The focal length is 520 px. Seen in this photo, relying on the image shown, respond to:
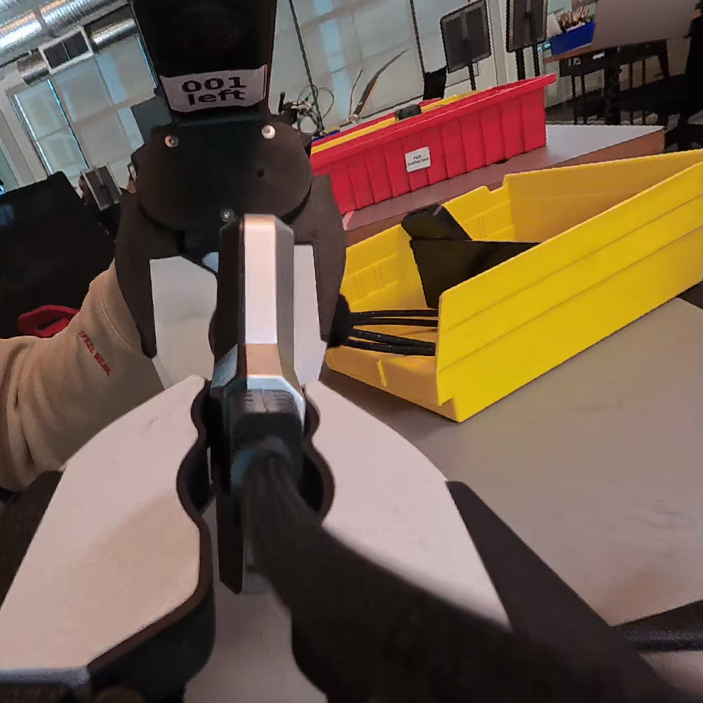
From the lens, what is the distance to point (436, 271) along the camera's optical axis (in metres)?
0.564

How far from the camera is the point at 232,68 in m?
0.194

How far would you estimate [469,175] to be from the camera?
0.963 metres

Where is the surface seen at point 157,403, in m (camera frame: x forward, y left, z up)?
(0.108, 0.043, -0.012)

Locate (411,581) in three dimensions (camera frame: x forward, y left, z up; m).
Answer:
(0.069, -0.007, -0.031)

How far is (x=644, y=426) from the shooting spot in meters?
0.349

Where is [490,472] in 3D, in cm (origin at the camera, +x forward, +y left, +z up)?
(33.8, -8.2, -7.8)

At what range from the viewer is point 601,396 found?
0.388 m

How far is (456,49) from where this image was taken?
358.0cm

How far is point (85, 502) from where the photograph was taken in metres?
0.078

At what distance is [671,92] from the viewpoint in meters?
3.560

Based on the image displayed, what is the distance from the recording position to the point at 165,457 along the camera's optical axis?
91 mm
